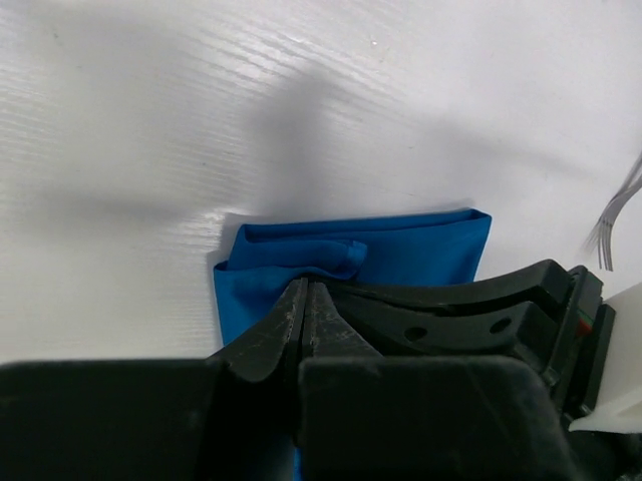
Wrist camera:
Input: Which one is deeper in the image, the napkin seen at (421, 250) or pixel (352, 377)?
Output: Looks like the napkin seen at (421, 250).
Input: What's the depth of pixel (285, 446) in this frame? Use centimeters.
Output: Roughly 6.7 centimeters from the viewpoint.
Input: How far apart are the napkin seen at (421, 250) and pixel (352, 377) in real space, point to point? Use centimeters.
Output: 21.7 centimeters or so.
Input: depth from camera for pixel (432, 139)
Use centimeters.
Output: Roughly 21.4 centimeters.
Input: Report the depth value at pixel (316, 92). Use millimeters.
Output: Roughly 173 millimeters from the viewpoint.
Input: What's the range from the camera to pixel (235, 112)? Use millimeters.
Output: About 161 millimeters.
